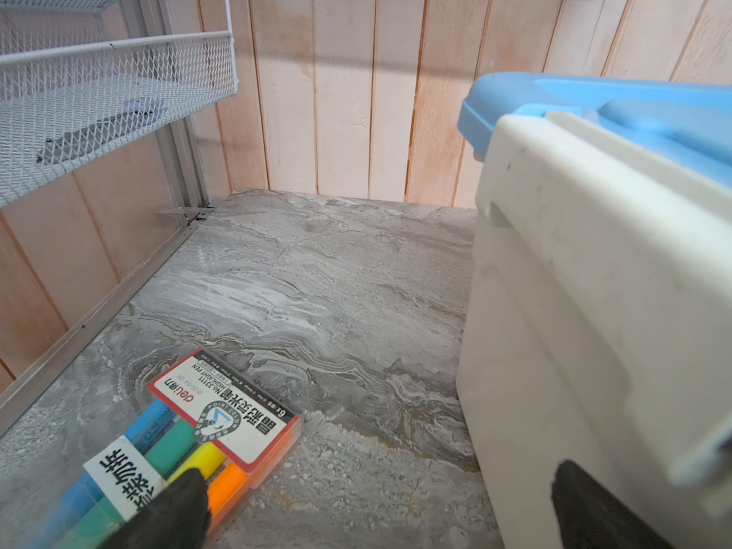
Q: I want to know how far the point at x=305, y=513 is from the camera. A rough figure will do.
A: 18 cm
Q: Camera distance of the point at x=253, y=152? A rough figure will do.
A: 47 cm
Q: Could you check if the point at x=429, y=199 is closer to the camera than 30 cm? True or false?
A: False
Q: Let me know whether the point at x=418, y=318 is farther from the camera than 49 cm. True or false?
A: False
